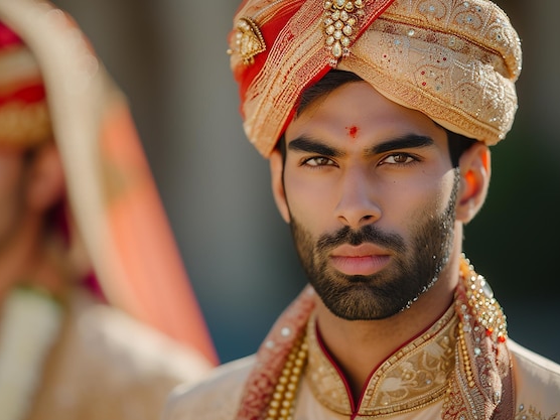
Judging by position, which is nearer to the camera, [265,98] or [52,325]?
[265,98]

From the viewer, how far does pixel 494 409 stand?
2.15m

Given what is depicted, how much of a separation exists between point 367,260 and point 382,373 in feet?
0.91

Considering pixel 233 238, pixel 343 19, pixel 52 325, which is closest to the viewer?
pixel 343 19

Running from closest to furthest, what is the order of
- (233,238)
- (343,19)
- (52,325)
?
1. (343,19)
2. (52,325)
3. (233,238)

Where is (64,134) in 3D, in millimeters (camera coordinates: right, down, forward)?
(-791, -278, 3802)

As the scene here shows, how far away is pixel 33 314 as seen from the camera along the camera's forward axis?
362 centimetres

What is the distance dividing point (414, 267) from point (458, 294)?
0.62 feet

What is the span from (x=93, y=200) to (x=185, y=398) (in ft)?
4.63

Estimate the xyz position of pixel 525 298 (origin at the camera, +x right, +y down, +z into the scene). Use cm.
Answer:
(161, 58, 679)

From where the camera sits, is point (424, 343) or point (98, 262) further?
point (98, 262)

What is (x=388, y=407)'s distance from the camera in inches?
89.5

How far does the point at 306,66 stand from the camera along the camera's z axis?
7.29 ft

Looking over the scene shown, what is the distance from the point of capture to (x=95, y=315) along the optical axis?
3744mm

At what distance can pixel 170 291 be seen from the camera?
168 inches

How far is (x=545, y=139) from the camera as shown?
671 cm

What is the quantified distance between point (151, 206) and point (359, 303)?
2.33 m

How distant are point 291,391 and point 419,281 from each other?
0.46 m

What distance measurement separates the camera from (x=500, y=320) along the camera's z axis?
2.28 m

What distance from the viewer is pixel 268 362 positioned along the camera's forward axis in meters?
2.51

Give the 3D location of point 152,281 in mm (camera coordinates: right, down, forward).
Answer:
(-519, 291, 4208)

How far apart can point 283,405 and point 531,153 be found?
466cm

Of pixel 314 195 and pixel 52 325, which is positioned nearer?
pixel 314 195
